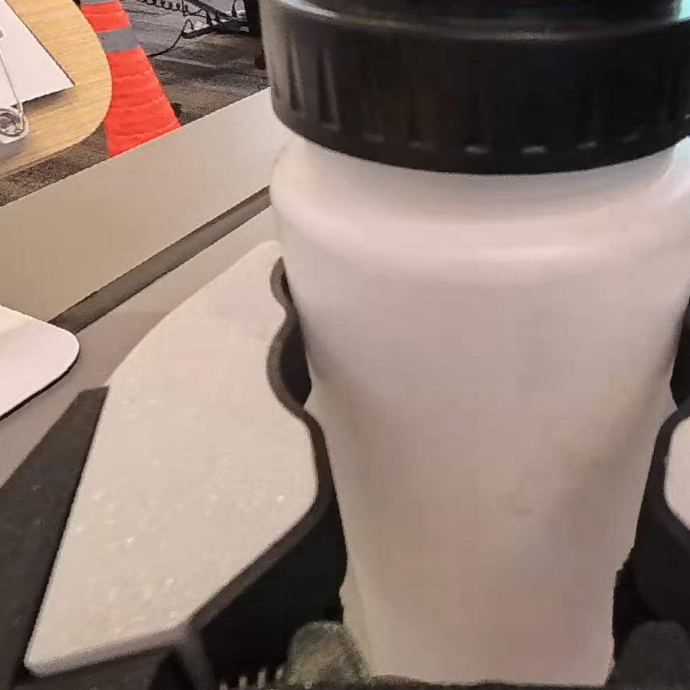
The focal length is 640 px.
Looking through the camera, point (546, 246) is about 0.076 meters away.
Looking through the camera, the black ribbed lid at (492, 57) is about 0.065 meters away.
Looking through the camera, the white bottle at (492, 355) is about 0.086 meters away.
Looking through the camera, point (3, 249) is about 0.487 meters away.
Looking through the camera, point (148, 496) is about 0.082 meters away.
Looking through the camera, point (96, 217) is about 0.512 meters away.
